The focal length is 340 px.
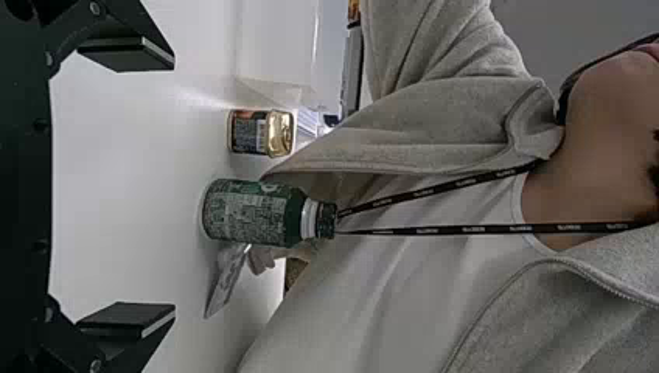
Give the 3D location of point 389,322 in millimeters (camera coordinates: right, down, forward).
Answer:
(50, 126, 308)

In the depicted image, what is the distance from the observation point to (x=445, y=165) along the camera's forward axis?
1.096ft

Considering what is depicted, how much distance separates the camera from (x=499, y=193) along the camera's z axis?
0.311 meters

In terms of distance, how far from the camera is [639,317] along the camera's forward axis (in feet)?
0.768

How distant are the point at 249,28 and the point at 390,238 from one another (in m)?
0.277

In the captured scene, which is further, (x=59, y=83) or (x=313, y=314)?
(x=313, y=314)

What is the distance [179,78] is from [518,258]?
0.318 m

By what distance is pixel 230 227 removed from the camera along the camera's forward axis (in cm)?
32.6

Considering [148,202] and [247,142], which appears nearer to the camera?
[148,202]

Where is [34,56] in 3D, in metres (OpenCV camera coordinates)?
(-0.065, -0.028, 0.072)

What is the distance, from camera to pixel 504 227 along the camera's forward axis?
0.961 feet

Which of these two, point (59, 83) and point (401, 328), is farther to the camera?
point (401, 328)

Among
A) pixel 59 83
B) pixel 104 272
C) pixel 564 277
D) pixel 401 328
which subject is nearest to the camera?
pixel 59 83

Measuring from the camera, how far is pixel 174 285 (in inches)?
11.80

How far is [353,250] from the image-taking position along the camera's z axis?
1.144 feet

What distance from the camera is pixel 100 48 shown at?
4.62 inches

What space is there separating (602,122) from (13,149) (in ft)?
1.178

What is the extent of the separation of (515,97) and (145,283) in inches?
14.51

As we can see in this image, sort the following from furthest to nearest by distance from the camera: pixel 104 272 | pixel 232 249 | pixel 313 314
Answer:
pixel 232 249 > pixel 313 314 > pixel 104 272

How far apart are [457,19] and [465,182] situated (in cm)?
18.6

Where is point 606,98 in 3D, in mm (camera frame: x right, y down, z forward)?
(228, -73, 281)

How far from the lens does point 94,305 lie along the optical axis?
0.218m

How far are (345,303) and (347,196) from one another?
0.128m
